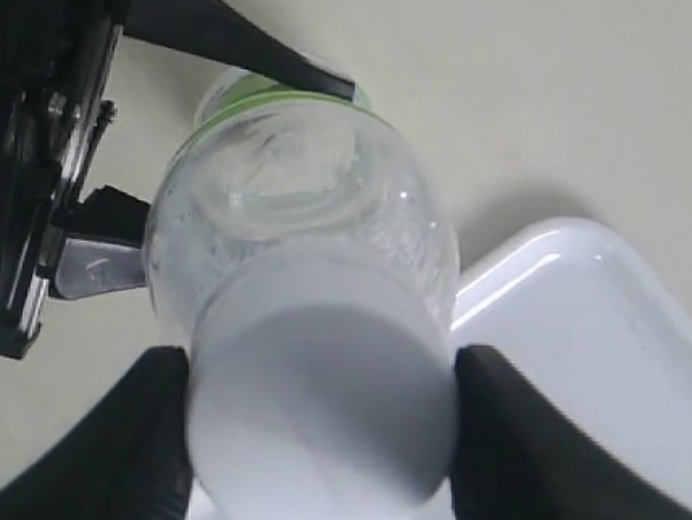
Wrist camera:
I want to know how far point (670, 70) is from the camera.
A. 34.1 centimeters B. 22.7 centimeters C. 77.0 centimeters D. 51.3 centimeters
A. 34.1 centimeters
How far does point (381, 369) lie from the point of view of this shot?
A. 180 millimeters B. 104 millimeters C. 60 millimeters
B. 104 millimeters
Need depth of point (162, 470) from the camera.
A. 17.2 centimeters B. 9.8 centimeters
B. 9.8 centimeters
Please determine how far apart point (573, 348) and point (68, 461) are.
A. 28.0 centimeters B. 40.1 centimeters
A. 28.0 centimeters
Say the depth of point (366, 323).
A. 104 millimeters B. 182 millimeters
A. 104 millimeters
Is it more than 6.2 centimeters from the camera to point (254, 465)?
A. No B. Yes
B. Yes
